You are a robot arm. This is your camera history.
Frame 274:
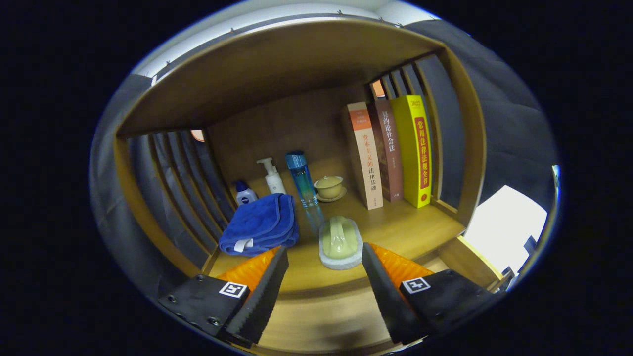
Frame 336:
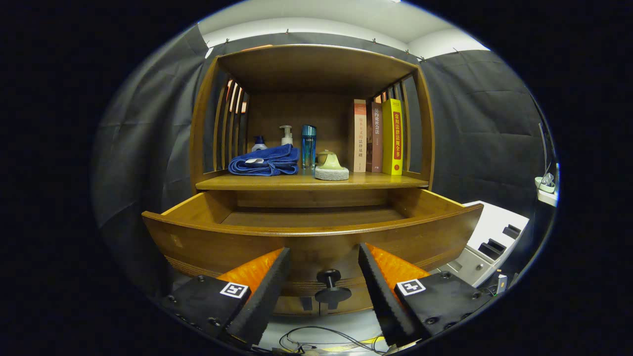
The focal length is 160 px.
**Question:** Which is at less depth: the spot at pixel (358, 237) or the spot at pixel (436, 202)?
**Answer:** spot at pixel (358, 237)

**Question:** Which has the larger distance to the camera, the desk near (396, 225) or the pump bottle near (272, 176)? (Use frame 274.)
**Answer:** pump bottle

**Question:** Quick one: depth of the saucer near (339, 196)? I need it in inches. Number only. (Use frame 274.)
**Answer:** 18.7

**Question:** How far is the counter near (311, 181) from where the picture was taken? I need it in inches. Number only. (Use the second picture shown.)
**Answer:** 13.1

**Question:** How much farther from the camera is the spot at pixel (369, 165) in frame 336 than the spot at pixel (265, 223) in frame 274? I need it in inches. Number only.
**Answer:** 8.7

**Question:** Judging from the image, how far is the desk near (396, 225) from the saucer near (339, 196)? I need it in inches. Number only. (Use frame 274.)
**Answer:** 8.1

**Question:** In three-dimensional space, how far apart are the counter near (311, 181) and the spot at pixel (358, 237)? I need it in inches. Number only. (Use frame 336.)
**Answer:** 8.1

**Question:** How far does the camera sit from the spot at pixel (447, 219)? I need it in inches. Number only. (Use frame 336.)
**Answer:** 6.2

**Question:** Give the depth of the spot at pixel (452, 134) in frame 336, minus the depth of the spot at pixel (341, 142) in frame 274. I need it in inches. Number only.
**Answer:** 16.2

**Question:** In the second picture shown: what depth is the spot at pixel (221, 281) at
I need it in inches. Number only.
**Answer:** 2.5

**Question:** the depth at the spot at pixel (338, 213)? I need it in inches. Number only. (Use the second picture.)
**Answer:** 18.2

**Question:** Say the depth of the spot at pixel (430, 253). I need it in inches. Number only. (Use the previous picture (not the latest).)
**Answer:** 8.1

